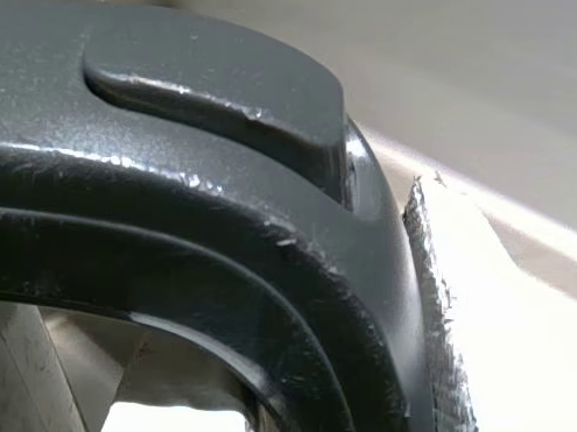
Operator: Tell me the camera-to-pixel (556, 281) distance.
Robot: 564mm
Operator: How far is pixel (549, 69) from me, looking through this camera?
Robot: 502mm
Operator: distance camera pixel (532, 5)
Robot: 490mm
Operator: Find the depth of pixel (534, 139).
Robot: 535mm
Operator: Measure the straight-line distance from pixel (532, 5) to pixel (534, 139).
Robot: 94mm
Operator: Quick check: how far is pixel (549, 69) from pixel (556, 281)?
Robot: 160mm
